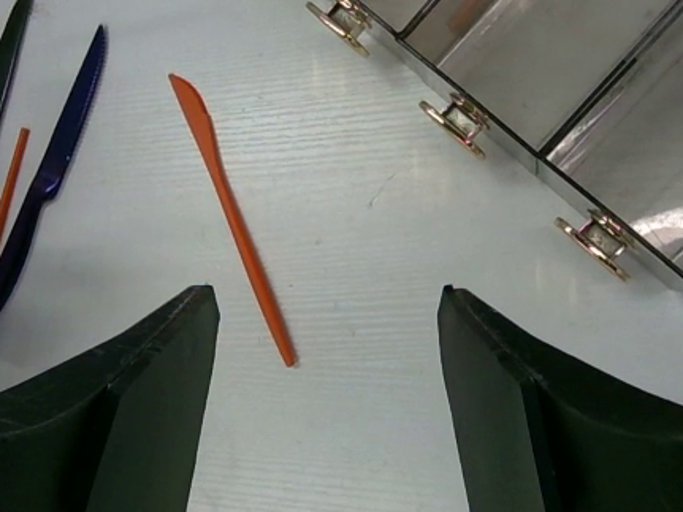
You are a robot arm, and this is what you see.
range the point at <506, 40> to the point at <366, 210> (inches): 4.4
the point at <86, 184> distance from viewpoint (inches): 15.3
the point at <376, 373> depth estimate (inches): 13.0
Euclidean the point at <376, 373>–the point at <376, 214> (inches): 3.3
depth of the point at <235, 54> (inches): 14.1
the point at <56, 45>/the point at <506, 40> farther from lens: point at <56, 45>
